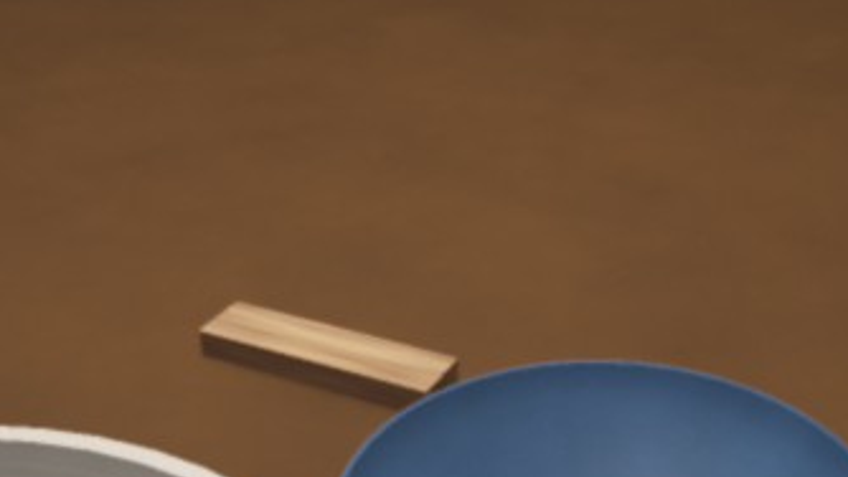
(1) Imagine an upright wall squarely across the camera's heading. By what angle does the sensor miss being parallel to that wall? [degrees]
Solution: 27
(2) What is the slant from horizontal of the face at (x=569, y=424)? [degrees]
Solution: 43
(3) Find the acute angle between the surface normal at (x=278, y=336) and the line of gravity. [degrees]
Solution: 1
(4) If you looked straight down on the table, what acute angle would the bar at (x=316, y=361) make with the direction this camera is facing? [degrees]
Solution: 60
